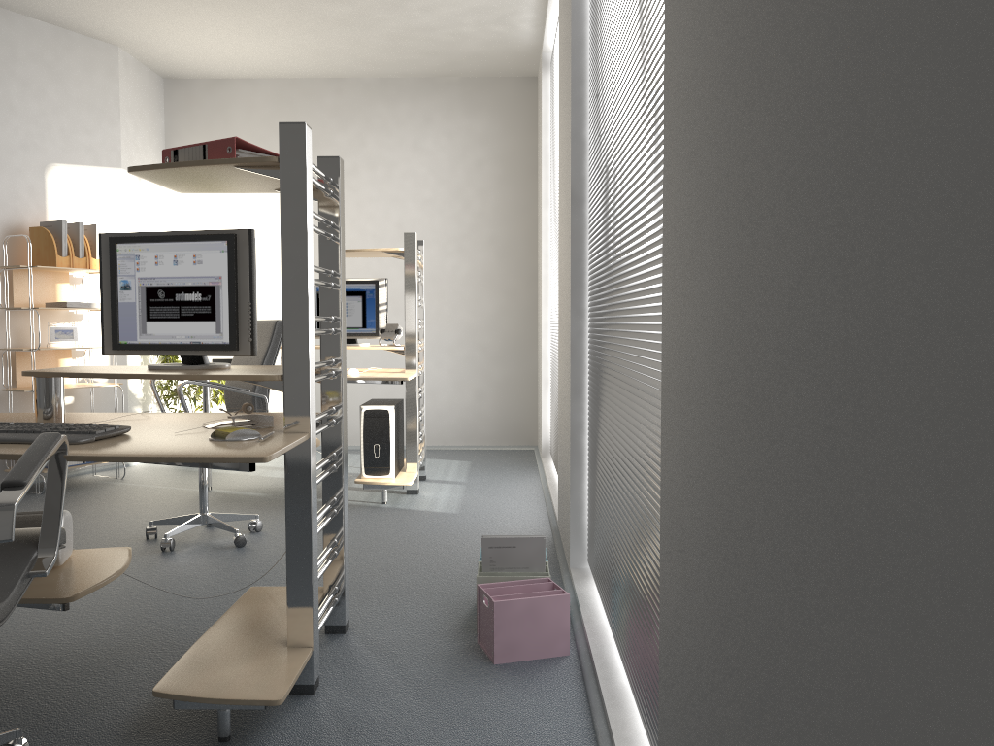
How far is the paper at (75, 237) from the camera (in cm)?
553.8
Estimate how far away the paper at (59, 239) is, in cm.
542.8
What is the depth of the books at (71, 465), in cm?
552.6
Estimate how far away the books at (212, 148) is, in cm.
258.0
